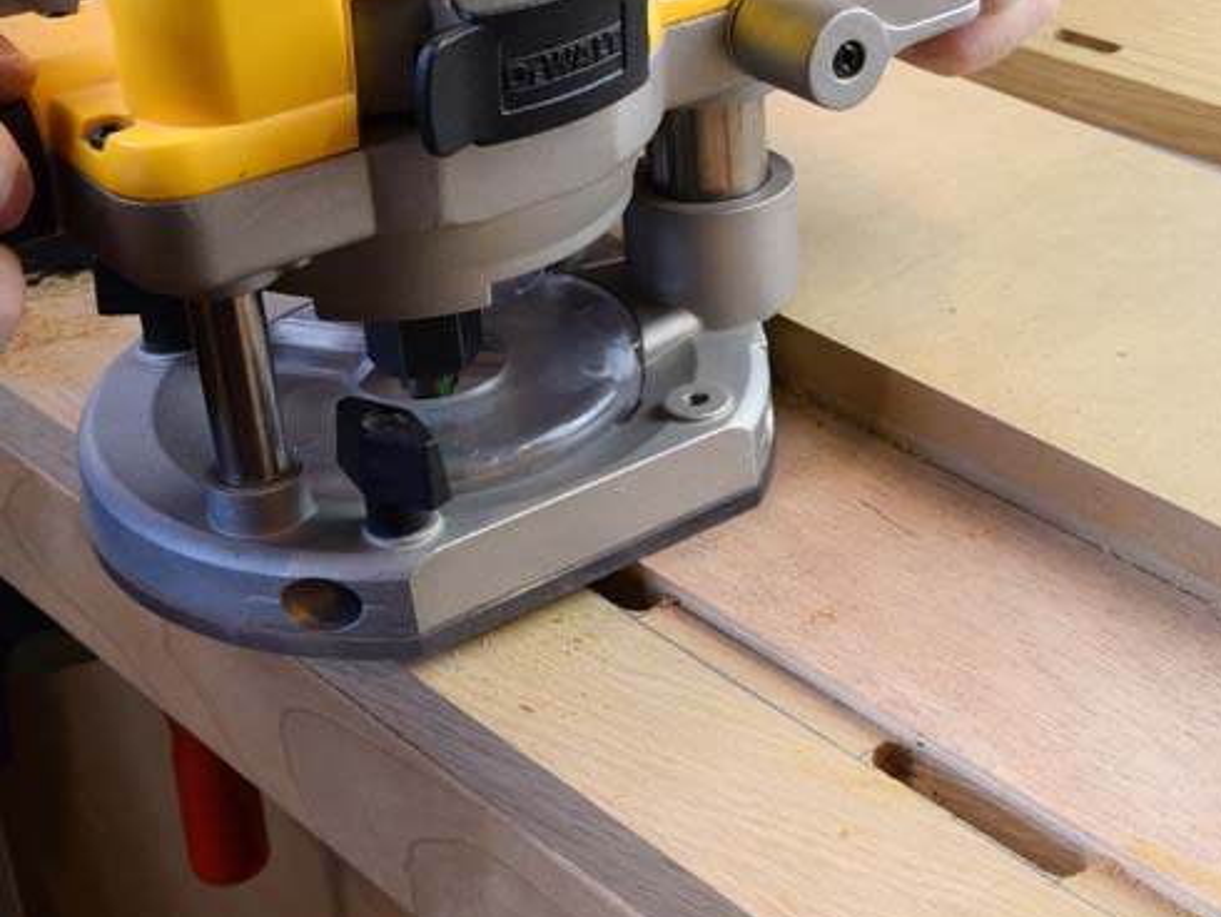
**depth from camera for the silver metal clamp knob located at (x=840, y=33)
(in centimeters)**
69.5 cm.

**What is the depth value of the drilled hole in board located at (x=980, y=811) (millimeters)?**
680 mm.

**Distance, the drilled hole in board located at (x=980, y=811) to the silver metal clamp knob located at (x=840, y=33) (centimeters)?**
16.7 cm.

